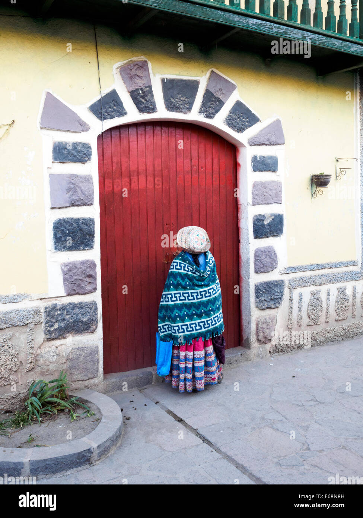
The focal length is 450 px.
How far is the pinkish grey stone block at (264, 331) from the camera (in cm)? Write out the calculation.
Endpoints: (265, 316), (265, 344)
Physical size ~ 30.5 cm
Size in pixels = 344 - 316 = 28 px
Distance from the camera = focal length * physical size / size in pixels = 450 * 30.5 / 28 = 490.2 cm
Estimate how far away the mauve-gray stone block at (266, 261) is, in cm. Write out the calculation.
Endpoints: (265, 246), (265, 272)
Physical size ~ 28.1 cm
Size in pixels = 272 - 246 = 26 px
Distance from the camera = focal length * physical size / size in pixels = 450 * 28.1 / 26 = 486.3 cm
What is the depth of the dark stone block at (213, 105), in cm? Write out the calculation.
Endpoints: (217, 96), (204, 117)
Physical size ~ 23.8 cm
Size in pixels = sqrt((217 - 204)**2 + (117 - 96)**2) = 25 px
Distance from the camera = focal length * physical size / size in pixels = 450 * 23.8 / 25 = 428.4 cm
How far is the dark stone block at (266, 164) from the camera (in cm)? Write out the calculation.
Endpoints: (251, 163), (277, 163)
Physical size ~ 27.8 cm
Size in pixels = 277 - 251 = 26 px
Distance from the camera = focal length * physical size / size in pixels = 450 * 27.8 / 26 = 481.2 cm
